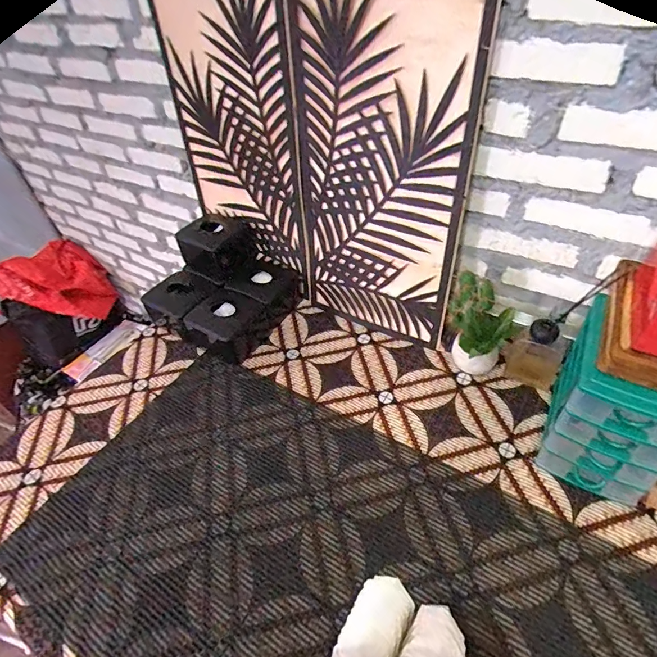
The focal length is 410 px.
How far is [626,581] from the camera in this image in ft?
1.695

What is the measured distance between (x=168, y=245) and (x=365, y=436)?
0.999m

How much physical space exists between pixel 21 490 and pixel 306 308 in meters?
0.599

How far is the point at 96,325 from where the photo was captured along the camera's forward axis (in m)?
1.750

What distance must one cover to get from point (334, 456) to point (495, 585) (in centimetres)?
27.8

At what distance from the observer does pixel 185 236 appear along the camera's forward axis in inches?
35.45

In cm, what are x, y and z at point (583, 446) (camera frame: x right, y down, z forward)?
(34.6, 16.0, 55.3)

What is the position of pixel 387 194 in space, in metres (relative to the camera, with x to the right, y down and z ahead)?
(0.101, -0.229, 0.684)

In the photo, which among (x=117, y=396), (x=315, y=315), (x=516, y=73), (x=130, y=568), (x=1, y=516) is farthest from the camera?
(x=315, y=315)

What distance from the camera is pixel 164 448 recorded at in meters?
0.713

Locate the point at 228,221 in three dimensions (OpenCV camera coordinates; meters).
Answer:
(-0.228, -0.247, 0.928)

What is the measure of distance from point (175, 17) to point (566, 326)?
2.890ft

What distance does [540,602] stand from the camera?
0.509 meters

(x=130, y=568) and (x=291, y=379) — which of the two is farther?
(x=291, y=379)

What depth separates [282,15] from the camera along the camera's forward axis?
0.599m

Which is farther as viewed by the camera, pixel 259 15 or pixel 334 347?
pixel 334 347

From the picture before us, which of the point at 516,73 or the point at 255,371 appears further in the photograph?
the point at 255,371

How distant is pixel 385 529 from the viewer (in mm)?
594

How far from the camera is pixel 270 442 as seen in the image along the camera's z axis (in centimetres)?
71.1

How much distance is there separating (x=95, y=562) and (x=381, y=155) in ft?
2.402

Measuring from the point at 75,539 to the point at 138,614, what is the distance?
0.499ft

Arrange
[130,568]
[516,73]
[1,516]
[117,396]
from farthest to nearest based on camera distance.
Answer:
1. [117,396]
2. [1,516]
3. [130,568]
4. [516,73]

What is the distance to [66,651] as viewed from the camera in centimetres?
52.1
